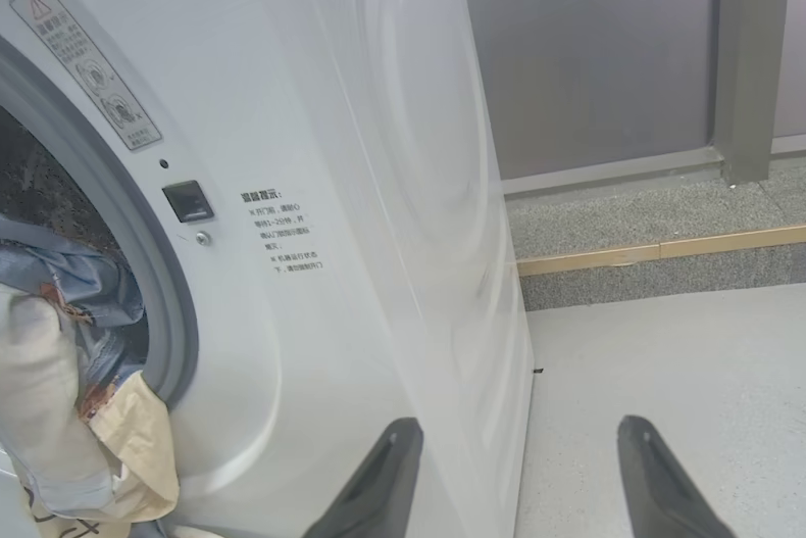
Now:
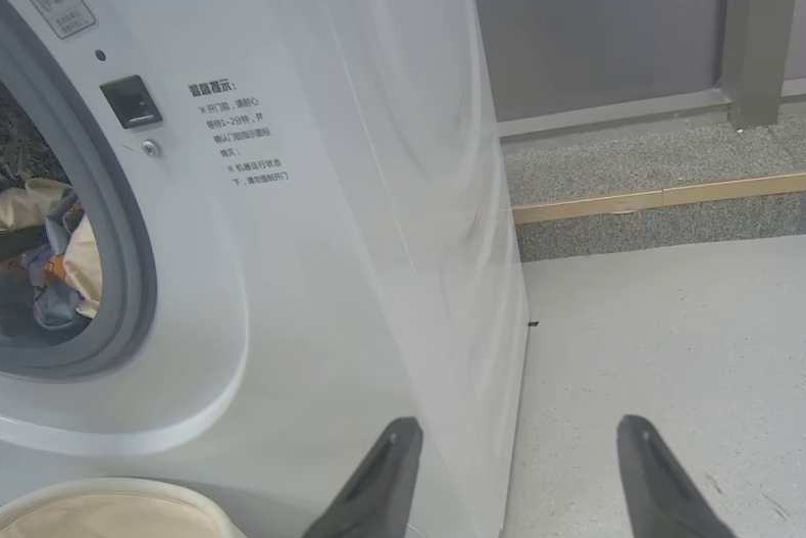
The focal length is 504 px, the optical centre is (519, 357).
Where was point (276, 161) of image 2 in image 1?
[313, 253]
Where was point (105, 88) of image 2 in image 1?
[166, 190]
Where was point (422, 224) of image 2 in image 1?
[434, 292]
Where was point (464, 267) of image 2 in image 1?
[472, 326]
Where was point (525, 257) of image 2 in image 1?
[530, 307]
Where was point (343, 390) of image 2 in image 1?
[361, 443]
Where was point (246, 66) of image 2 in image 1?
[286, 171]
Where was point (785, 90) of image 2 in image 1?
[774, 147]
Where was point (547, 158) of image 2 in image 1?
[550, 213]
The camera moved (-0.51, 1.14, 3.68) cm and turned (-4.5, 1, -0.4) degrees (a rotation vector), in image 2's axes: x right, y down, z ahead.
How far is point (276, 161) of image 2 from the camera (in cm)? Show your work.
Same point in image 1: (313, 253)
Lens distortion: small
Corrected for the turn = (313, 253) rotated by (4.5, -1, 0.4) degrees = (299, 208)
Disparity in y = 208 - 161 = 47 px
Pixels from centre = 208 - 357 = -149 px
Depth = (focal length * move down - pixels from centre * move ahead) / disparity = (504 * 1.14 - (-149) * 3.68) / 47 = (574.56 - (-548.32)) / 47 = 1122.88 / 47 = 23.9 cm
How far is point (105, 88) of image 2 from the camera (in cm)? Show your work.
Same point in image 1: (166, 190)
Lens distortion: too large to triangulate
Estimated depth: about 23.6 cm
